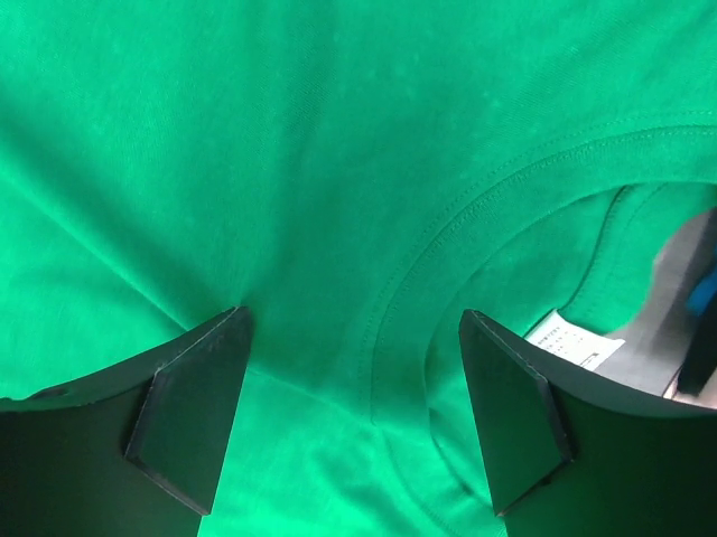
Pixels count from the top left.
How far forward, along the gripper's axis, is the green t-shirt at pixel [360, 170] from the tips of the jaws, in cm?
In the pointing direction, the distance still to close between the jaws and the green t-shirt at pixel [360, 170] is 3.3 cm.

